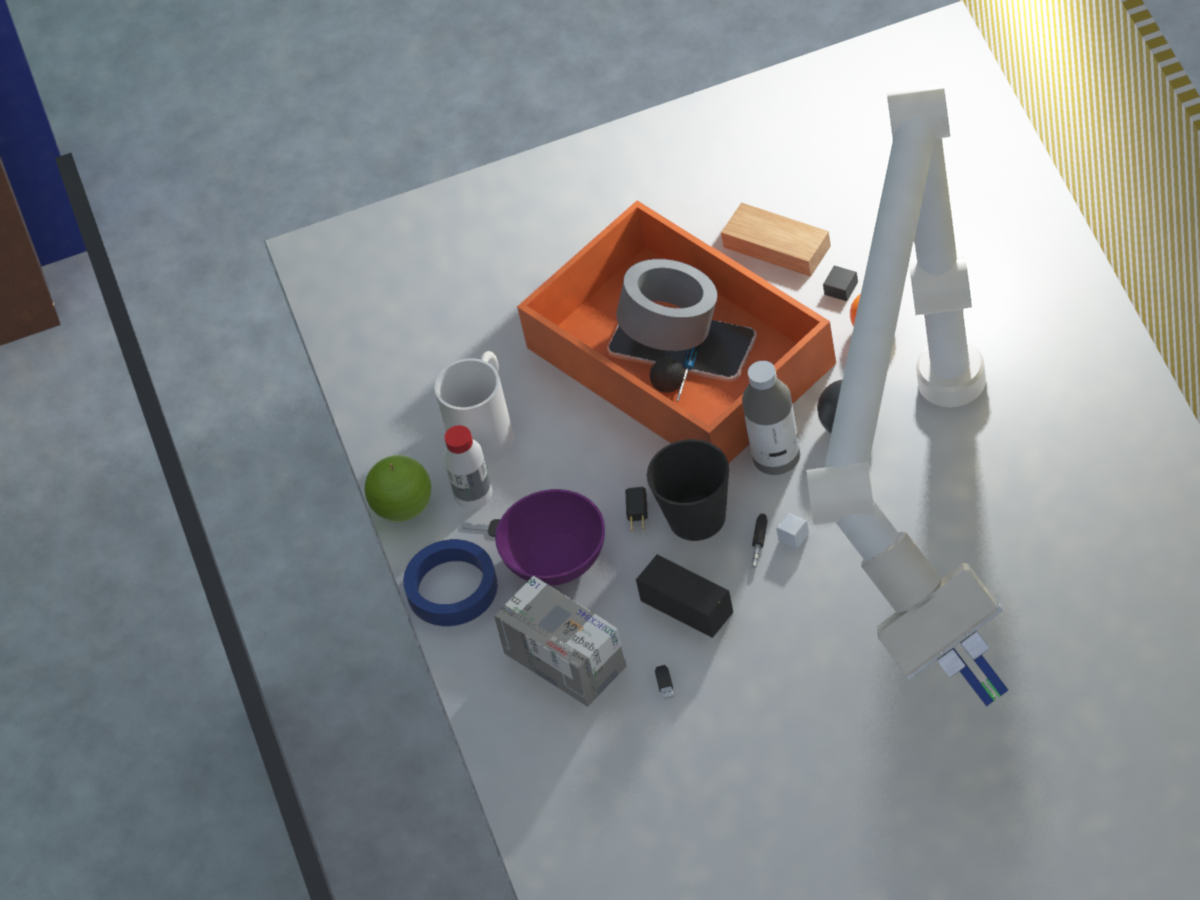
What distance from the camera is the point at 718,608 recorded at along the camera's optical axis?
459.1 centimetres

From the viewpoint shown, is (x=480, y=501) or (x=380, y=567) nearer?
(x=480, y=501)

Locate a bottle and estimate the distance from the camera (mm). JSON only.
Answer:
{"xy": [466, 468], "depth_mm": 4708}

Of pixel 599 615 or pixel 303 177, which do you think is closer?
pixel 599 615

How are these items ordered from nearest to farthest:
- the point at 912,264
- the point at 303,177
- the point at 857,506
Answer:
the point at 857,506 → the point at 912,264 → the point at 303,177

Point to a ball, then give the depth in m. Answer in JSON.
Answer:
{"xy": [667, 375], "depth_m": 4.782}

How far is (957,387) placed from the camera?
15.526ft

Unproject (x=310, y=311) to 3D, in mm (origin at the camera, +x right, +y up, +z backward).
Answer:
(-338, 162, -4981)

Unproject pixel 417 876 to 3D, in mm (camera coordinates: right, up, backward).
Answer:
(-235, -549, -5494)

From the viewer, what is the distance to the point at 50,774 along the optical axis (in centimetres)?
567.5

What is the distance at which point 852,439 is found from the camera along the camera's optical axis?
437.1cm

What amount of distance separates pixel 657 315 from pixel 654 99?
5.083 feet

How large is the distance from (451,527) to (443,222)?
0.46 metres

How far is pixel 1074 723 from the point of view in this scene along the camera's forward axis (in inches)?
176.25

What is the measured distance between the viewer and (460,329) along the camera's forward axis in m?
4.93

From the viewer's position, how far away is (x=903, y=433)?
15.572 ft

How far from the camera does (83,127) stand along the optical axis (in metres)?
6.41

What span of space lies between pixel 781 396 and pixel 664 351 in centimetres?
24.2

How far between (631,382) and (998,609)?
23.06 inches
